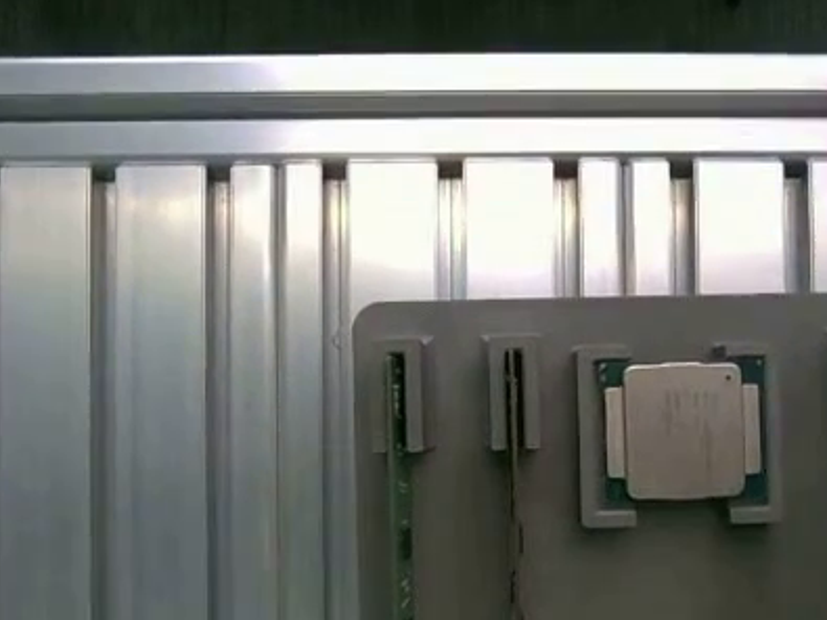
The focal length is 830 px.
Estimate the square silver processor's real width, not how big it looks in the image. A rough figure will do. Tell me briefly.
Maybe 38 mm.
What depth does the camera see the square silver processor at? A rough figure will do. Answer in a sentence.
It's roughly 261 mm from the lens.
